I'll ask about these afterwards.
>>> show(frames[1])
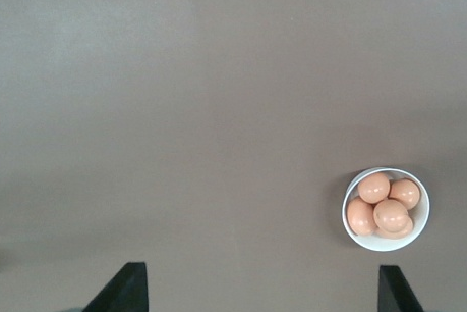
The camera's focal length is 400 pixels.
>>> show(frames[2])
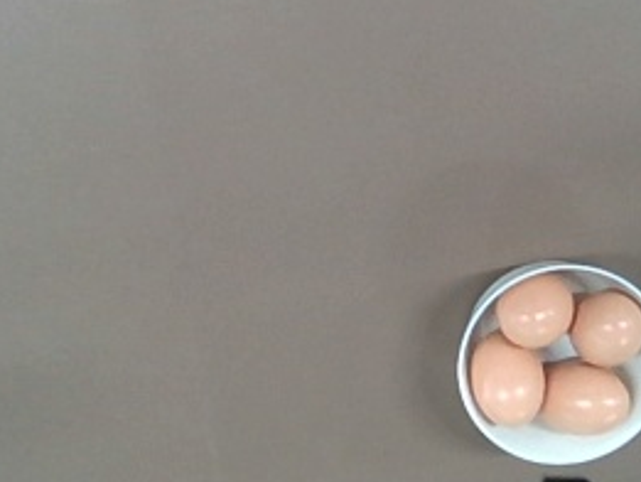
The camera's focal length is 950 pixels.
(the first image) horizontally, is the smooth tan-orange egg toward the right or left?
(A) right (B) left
A
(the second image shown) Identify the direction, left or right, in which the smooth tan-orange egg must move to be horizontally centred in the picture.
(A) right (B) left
B
